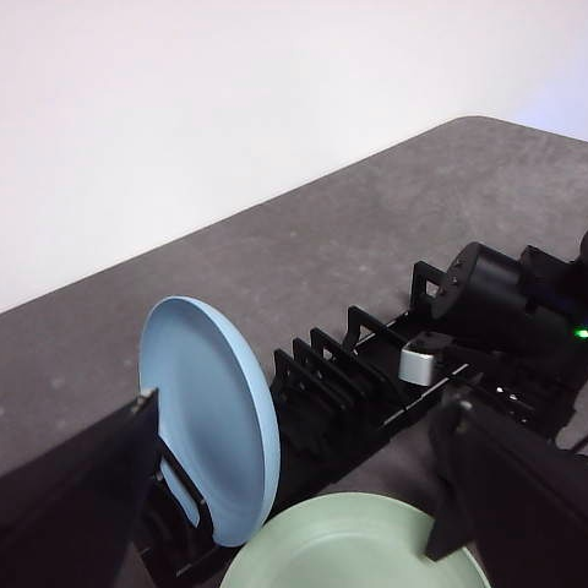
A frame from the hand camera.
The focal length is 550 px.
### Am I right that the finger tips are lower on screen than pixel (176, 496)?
no

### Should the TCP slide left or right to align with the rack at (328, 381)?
right

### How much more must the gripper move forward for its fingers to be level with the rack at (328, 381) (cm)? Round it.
about 35cm

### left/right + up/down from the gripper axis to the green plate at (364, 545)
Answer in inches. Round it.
right 2in, down 11in

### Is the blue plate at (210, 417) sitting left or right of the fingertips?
left

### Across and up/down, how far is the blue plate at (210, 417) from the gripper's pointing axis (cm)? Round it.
left 8cm, down 20cm

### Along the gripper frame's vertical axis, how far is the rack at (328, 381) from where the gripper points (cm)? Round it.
down 19cm

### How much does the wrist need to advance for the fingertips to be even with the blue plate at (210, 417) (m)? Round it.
about 0.31m

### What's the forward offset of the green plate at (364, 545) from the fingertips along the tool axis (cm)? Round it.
about 25cm

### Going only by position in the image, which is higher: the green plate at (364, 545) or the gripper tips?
the gripper tips

